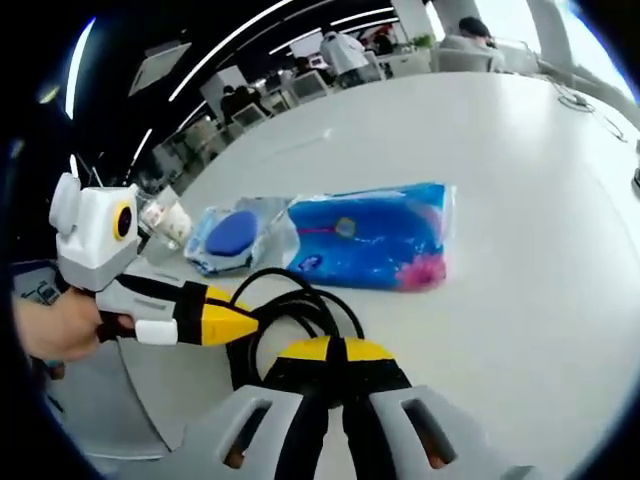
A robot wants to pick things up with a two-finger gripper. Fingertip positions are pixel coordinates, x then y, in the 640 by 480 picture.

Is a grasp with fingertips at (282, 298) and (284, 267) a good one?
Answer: Yes

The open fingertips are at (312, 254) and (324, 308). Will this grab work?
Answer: No

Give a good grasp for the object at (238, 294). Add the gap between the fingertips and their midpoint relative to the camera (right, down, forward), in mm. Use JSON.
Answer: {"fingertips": [[288, 269], [289, 299]], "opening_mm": 32, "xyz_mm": [-38, 34, 178]}

